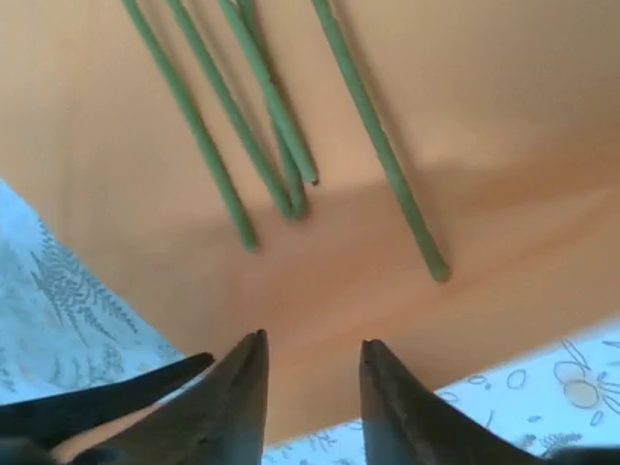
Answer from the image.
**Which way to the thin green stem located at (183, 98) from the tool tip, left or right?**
Left.

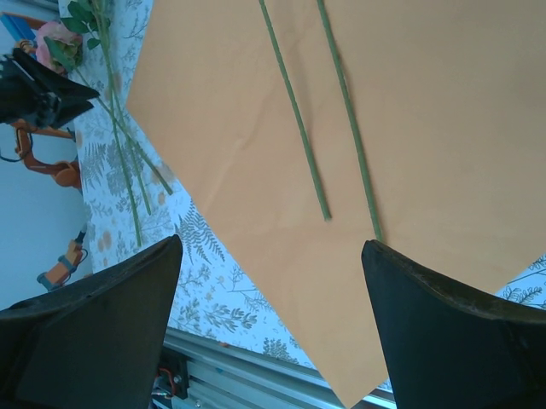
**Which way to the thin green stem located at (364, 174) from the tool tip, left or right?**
Right.

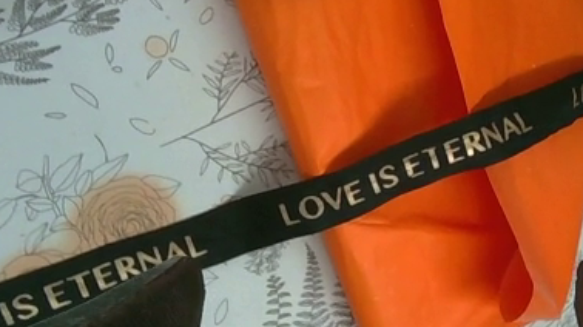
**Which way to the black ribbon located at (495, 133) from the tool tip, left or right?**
Right.

